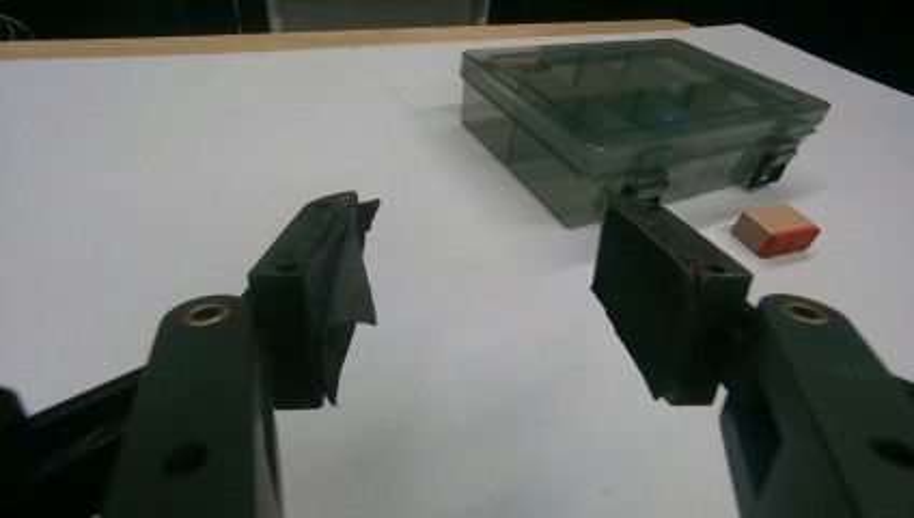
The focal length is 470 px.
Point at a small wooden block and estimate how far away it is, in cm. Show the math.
Pixel: (772, 229)
Edge pixels: (749, 211), (799, 249)
Size in the image = sqrt((799 - 749)**2 + (249 - 211)**2) = 63 px
Actual size ~ 3.4 cm
Distance = focal length * actual size / size in the image = 470 * 3.4 / 63 = 25.4 cm
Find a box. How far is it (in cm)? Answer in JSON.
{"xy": [559, 121], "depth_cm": 23.4}
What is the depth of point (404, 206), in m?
0.247
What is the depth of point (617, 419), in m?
0.168
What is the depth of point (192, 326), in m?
0.070
